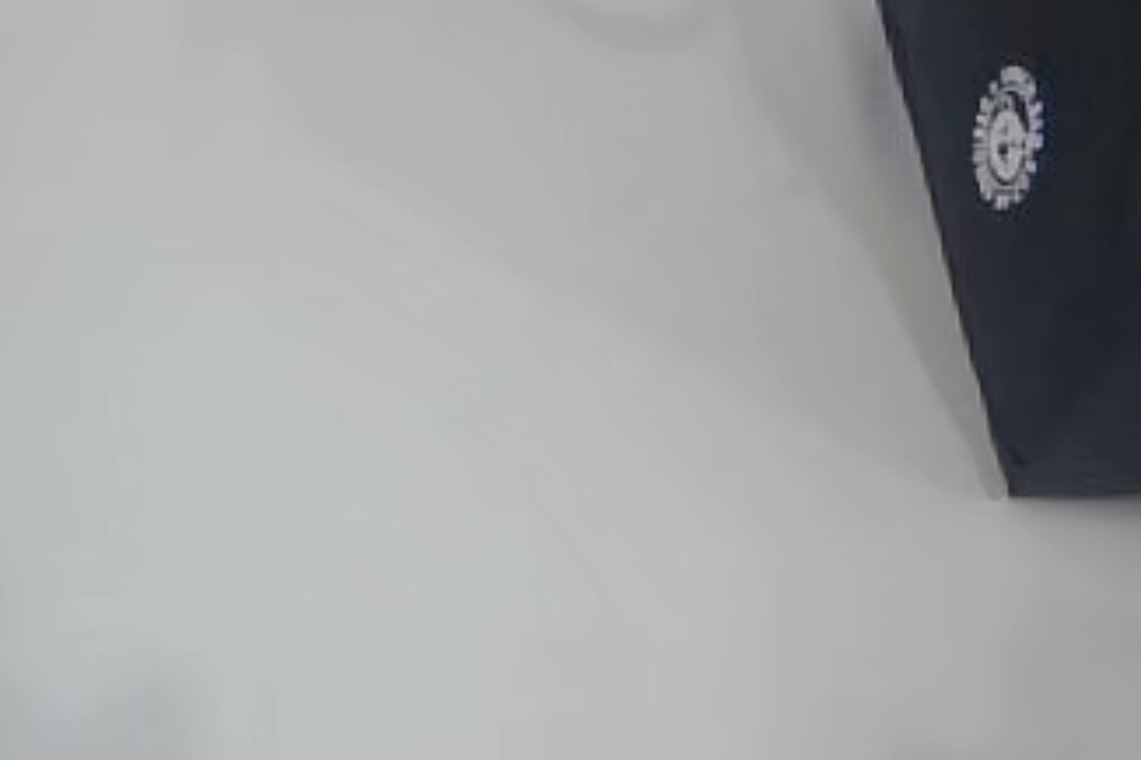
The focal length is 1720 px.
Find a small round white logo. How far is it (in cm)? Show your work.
Pixel: (1009, 117)
Edge pixels: (1009, 68), (1009, 208)
Size in the image = 208 - 68 = 140 px
True size ≈ 3.3 cm
Distance = focal length × true size / size in the image = 1720 × 3.3 / 140 = 40.5 cm
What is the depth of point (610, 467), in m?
0.438
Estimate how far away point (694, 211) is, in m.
0.495
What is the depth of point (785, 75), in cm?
53.3
